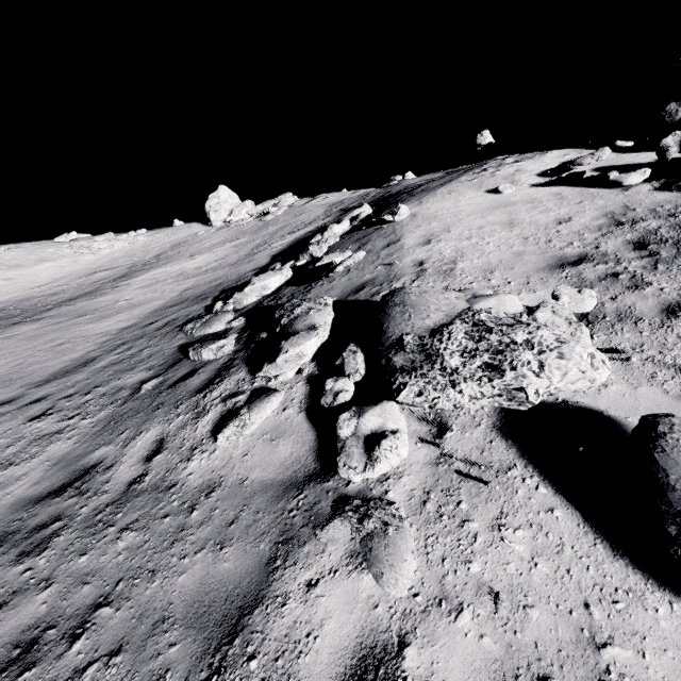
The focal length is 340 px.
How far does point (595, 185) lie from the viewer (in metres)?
9.83

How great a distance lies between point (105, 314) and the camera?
1420cm

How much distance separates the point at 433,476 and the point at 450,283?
13.1 feet

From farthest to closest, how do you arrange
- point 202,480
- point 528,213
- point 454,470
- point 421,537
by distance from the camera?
1. point 528,213
2. point 202,480
3. point 454,470
4. point 421,537

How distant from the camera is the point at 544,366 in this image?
3.49 meters

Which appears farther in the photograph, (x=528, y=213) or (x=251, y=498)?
(x=528, y=213)

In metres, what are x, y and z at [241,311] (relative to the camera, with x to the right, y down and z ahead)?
(-2.74, -0.80, 9.37)

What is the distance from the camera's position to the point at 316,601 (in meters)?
2.81

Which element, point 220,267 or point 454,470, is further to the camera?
point 220,267

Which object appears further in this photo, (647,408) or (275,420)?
(275,420)

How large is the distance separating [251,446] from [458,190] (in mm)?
11395

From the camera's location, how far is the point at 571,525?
291 centimetres

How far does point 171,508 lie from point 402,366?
3.34m

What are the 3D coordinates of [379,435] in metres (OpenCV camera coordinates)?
(0.44, 1.09, 3.89)

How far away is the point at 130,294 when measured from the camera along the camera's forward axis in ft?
54.9

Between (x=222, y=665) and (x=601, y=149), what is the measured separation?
1475 centimetres

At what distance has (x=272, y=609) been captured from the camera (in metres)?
2.82

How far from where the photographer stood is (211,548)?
138 inches

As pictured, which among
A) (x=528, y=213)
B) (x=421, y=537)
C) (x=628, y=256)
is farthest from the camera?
(x=528, y=213)

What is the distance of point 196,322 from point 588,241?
9715 mm

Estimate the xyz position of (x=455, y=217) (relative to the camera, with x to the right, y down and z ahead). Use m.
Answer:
(3.31, -3.53, 9.77)

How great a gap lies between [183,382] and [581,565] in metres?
6.45

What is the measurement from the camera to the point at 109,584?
341 cm
